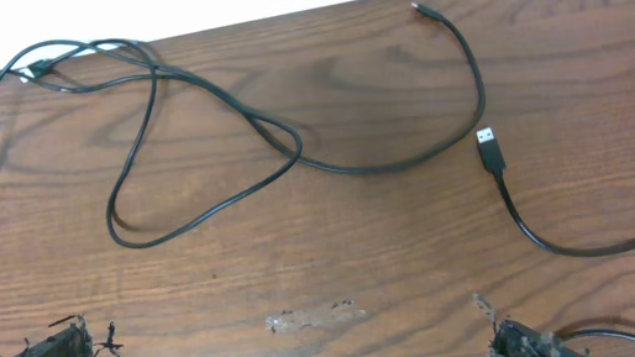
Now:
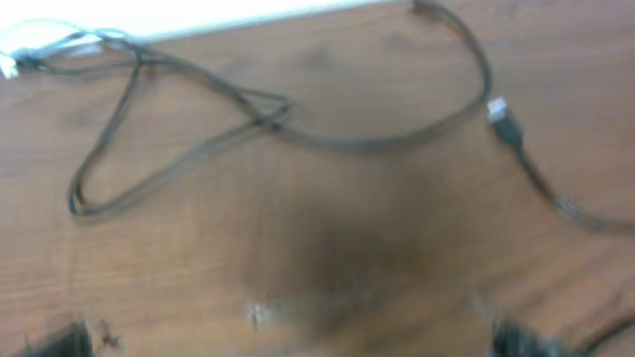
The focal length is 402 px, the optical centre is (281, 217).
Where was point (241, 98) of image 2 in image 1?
[253, 118]
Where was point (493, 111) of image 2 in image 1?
[481, 141]
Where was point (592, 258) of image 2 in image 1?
[548, 281]
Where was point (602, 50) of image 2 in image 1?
[590, 70]
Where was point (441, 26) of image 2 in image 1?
[440, 39]
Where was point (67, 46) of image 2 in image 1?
[82, 54]
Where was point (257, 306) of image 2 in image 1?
[275, 320]
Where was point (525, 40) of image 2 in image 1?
[520, 57]
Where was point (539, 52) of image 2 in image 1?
[531, 72]
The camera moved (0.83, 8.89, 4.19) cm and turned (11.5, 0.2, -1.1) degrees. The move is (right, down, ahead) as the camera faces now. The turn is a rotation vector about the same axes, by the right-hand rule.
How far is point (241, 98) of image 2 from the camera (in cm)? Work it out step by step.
Same point in image 1: (253, 118)
Lens distortion: small
Without the rotation = (253, 118) rotated by (-11.5, -0.2, 1.1) degrees = (253, 200)
Shift in y = 200 − 98 = 102 px
Pixels from centre = 200 − 217 = -17 px
Depth = (focal length × move down − pixels from centre × move ahead) ÷ shift = (402 × 8.89 − (-17) × 4.19) ÷ 102 = (3573.78 − (-71.23)) ÷ 102 = 3645.01 ÷ 102 = 35.7 cm
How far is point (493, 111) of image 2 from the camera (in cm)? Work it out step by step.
Same point in image 1: (481, 141)
Lens distortion: small
Without the rotation = (481, 141) rotated by (-11.5, -0.2, 1.1) degrees = (477, 226)
Shift in y = 226 − 111 = 115 px
Pixels from centre = 226 − 217 = 9 px
Depth = (focal length × move down − pixels from centre × move ahead) ÷ shift = (402 × 8.89 − 9 × 4.19) ÷ 115 = (3573.78 − 37.71) ÷ 115 = 3536.07 ÷ 115 = 30.7 cm
